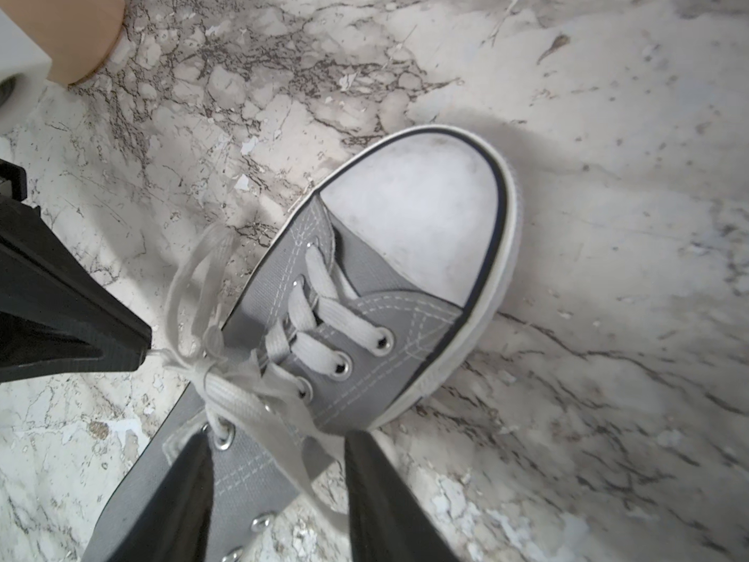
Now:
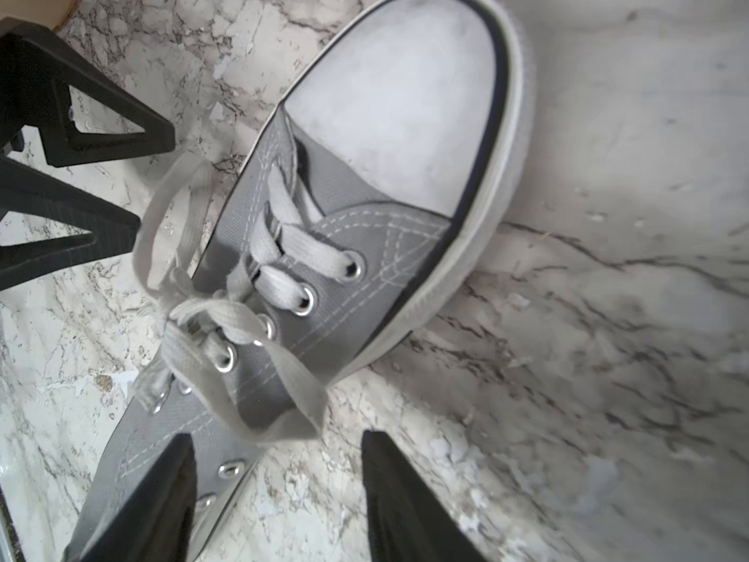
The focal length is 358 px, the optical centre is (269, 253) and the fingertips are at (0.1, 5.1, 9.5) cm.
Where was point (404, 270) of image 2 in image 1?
[424, 346]
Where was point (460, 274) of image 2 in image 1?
[464, 352]
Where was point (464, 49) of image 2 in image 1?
[475, 183]
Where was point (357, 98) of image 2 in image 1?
[391, 205]
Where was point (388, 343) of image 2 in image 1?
[402, 407]
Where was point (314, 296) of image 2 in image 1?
[349, 364]
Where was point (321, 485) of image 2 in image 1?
[329, 540]
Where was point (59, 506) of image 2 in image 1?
out of view
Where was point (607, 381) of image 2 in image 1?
[577, 449]
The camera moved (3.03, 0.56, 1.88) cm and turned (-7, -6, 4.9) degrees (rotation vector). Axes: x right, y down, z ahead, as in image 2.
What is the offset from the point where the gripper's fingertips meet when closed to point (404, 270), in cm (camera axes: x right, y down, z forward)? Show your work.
Same point in image 1: (424, 346)
Lens distortion: small
Corrected for the turn = (424, 346) rotated by (7, 6, -4.9) degrees = (473, 289)
Parallax in x = 473 - 404 = 69 px
Pixels from centre = 473 - 269 = 204 px
Depth = (focal length * move right - pixels from centre * move ahead) / parallax = (358 * 3.03 - 204 * 1.88) / 69 = (1084.74 - 383.52) / 69 = 701.22 / 69 = 10.2 cm
Right of the camera = (x - centre x) * depth / focal length = (404 - 269) * 10.2 / 358 = 3.8 cm
Down from the camera = (y - centre y) * depth / focal length = (270 - 253) * 10.2 / 358 = 0.5 cm
Offset = (right, down, depth) - fingertips = (3.8, 0.5, 10.2) - (0.1, 5.1, 9.5) = (3.7, -4.6, 0.7) cm
If I closed now, would that point be between the fingertips? no
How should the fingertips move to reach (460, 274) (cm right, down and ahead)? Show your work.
Same point in image 1: (464, 352)
Lens distortion: small
Corrected for the turn = (464, 352) rotated by (7, 6, -4.9) degrees = (517, 292)
Parallax in x = 517 - 460 = 57 px
Pixels from centre = 517 - 269 = 248 px
Depth = (focal length * move right - pixels from centre * move ahead) / parallax = (358 * 3.03 - 248 * 1.88) / 57 = (1084.74 - 466.24) / 57 = 618.5 / 57 = 10.9 cm
Right of the camera = (x - centre x) * depth / focal length = (460 - 269) * 10.9 / 358 = 5.8 cm
Down from the camera = (y - centre y) * depth / focal length = (274 - 253) * 10.9 / 358 = 0.6 cm
Offset = (right, down, depth) - fingertips = (5.8, 0.6, 10.9) - (0.1, 5.1, 9.5) = (5.7, -4.5, 1.4) cm
If I closed now, would that point be between the fingertips? no
